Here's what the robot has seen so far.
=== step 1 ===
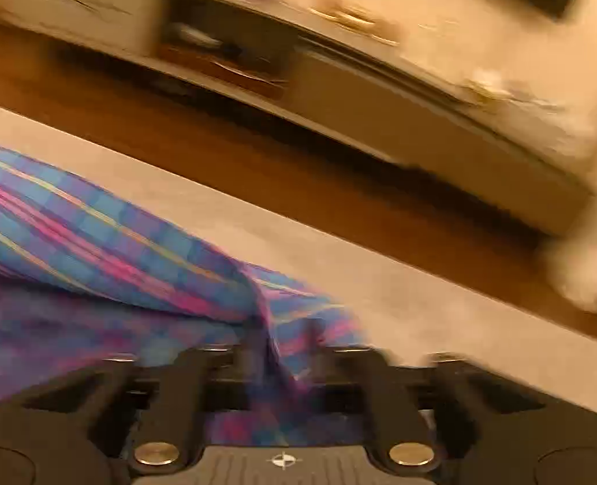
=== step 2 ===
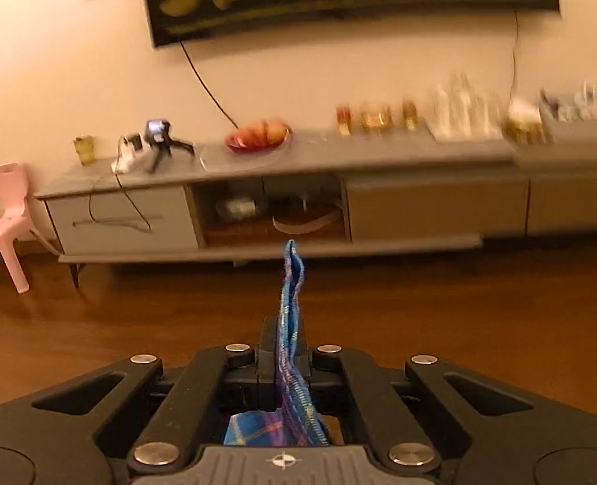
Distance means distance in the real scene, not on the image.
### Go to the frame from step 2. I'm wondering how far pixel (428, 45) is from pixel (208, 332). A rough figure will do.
That's roughly 1.3 m.

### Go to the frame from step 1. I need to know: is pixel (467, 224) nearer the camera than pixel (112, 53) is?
No.

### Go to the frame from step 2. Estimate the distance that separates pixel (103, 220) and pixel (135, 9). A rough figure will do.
0.8 m

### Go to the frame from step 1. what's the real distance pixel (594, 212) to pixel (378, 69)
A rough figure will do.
Somewhere around 1.0 m.

